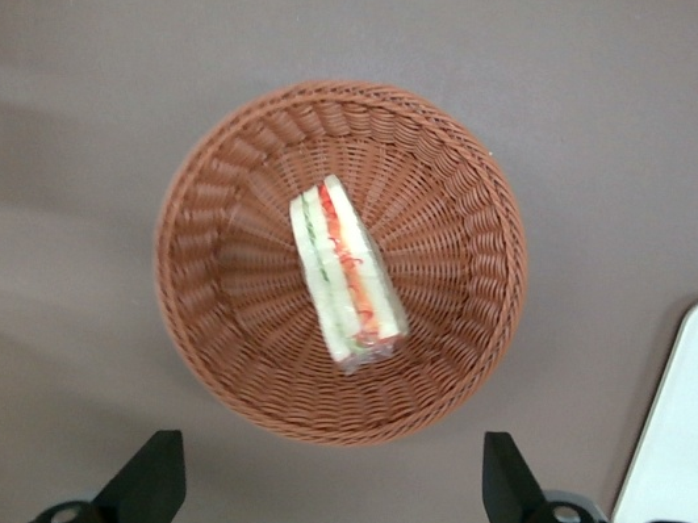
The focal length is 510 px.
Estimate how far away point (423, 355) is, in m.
0.454
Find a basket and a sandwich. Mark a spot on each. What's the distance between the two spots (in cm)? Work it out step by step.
Basket: at (458, 197), depth ≈ 42.3 cm
Sandwich: at (346, 276), depth ≈ 35.6 cm
Difference in the image plane ≈ 11.0 cm
Depth difference = 42.3 - 35.6 = 6.7 cm
Straight-line distance = √(difference in the image plane² + depth difference²) = √(11.0² + 6.7²) = 12.9 cm
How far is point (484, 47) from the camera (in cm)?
41.8
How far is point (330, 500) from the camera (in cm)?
50.3
